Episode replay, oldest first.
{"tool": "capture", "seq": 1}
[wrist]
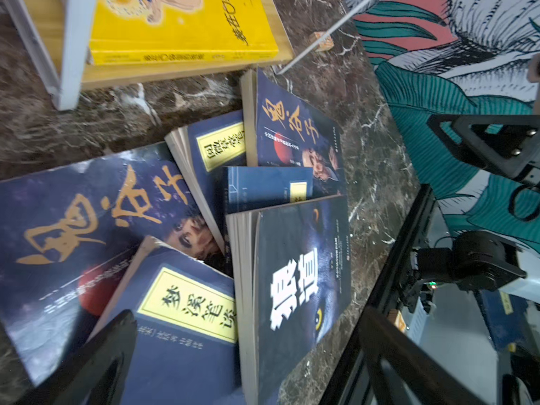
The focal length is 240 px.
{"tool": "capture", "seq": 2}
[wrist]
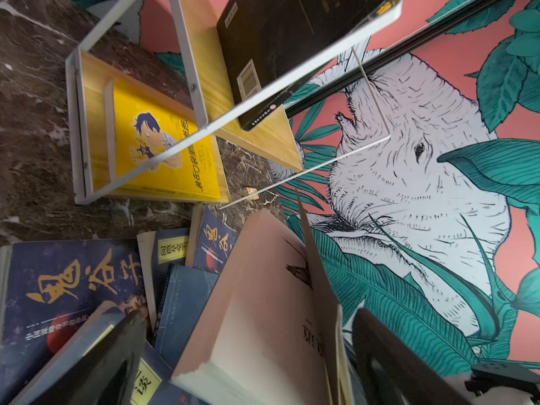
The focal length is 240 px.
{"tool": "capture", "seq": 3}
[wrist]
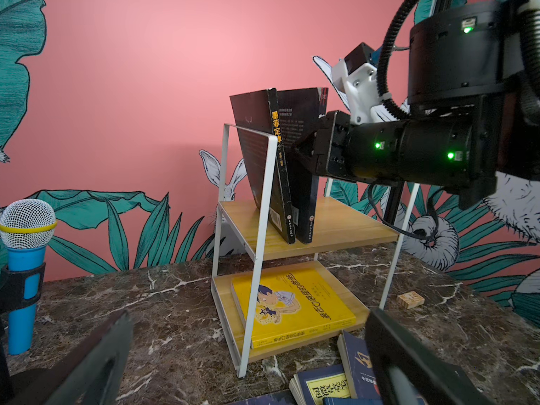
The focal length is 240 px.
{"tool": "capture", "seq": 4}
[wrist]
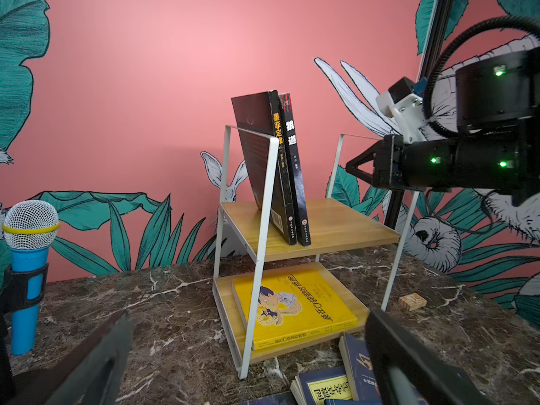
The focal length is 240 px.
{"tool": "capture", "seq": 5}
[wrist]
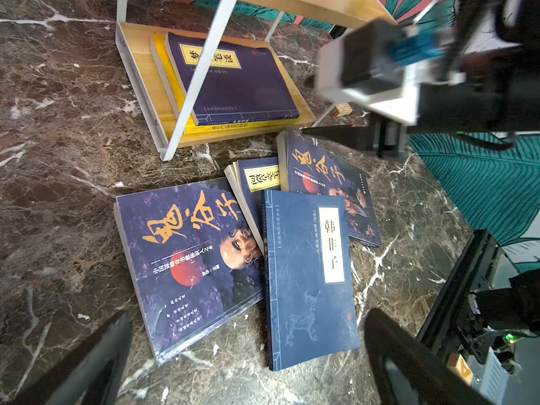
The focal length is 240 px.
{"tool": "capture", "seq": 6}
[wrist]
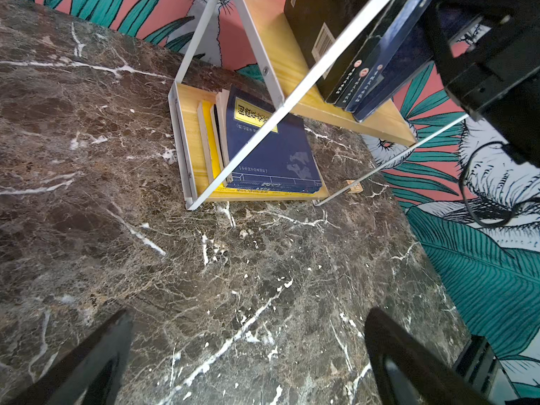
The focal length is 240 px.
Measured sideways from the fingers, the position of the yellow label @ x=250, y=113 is 0.9 cm right.
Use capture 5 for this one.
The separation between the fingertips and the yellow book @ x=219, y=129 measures 26.3 cm.
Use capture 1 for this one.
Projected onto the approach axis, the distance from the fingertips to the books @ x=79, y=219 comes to 7.4 cm.
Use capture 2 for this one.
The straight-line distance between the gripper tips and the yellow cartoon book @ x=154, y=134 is 33.7 cm.
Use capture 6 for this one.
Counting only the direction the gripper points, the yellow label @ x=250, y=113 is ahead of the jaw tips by 30.6 cm.
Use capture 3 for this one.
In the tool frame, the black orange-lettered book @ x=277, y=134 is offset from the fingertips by 4.4 cm right, 0.5 cm up and 23.8 cm forward.
